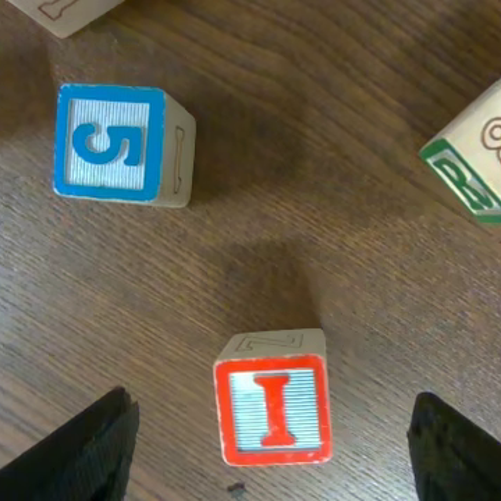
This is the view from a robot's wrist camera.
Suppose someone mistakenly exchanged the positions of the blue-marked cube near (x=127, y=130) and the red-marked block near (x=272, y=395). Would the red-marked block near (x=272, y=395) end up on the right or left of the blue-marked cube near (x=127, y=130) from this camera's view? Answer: left
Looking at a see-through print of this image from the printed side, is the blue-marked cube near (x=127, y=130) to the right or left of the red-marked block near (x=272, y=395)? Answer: left
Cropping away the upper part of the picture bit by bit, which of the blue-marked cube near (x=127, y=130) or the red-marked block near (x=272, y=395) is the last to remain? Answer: the red-marked block
